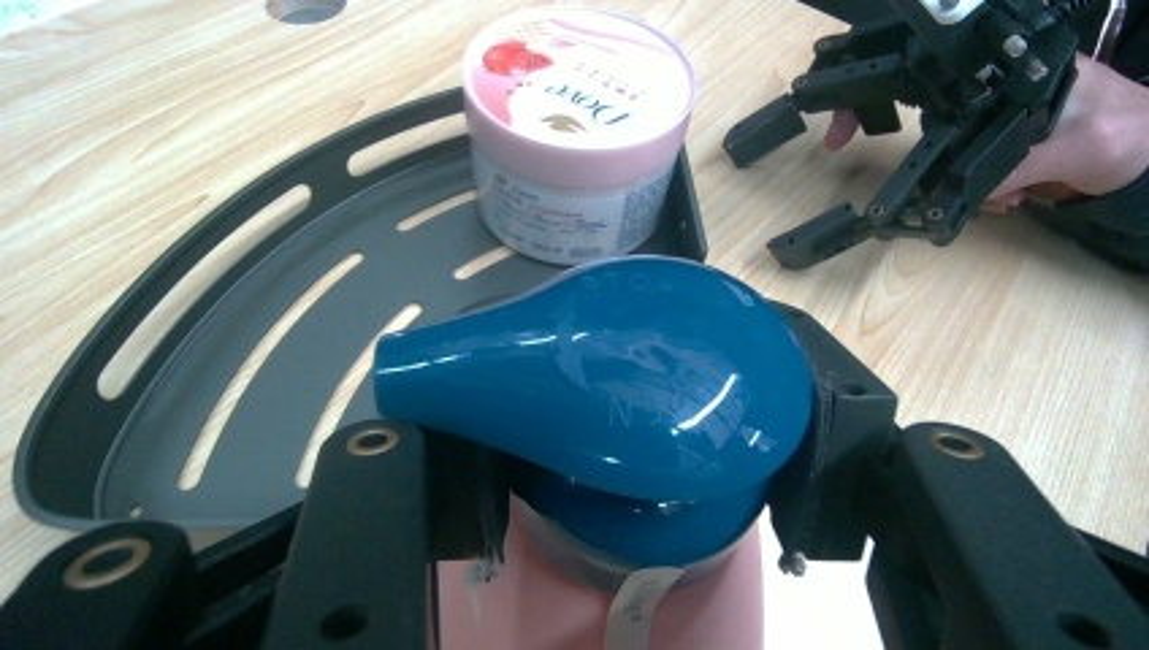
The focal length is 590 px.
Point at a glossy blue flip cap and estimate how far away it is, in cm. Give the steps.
Position in the image: (627, 375)
Opposite edges: (375, 379), (811, 379)
Size in pixels = 811 - 375 = 436 px
Actual size ≈ 5.6 cm
Distance = focal length × actual size / size in pixels = 590 × 5.6 / 436 = 7.6 cm
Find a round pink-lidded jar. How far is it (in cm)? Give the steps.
Position in the image: (581, 85)
Opposite edges: (472, 136), (684, 136)
Size in pixels = 684 - 472 = 212 px
Actual size ≈ 8.3 cm
Distance = focal length × actual size / size in pixels = 590 × 8.3 / 212 = 23.1 cm
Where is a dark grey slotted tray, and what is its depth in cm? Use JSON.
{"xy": [107, 448], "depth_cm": 20.5}
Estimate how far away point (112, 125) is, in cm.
30.3
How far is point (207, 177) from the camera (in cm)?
28.9
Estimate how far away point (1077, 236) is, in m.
0.310
